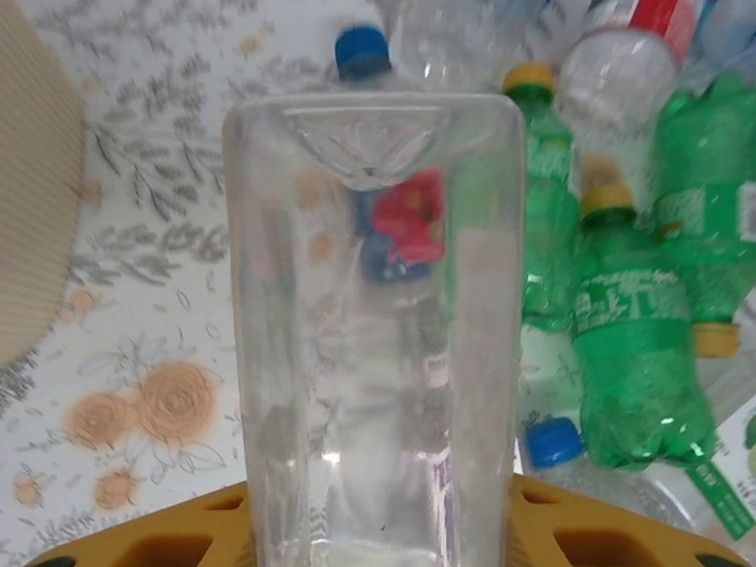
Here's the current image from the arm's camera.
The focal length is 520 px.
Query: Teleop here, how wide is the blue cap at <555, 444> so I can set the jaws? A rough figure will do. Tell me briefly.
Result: Just about 3 centimeters.
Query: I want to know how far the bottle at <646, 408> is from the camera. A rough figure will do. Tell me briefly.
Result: 25 centimeters.
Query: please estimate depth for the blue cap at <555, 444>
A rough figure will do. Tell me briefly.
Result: Estimated at 27 centimeters.
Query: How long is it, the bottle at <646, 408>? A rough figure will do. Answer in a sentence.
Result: It comes to about 15 centimeters.
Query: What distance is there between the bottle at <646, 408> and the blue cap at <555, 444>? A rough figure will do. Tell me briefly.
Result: 5 centimeters
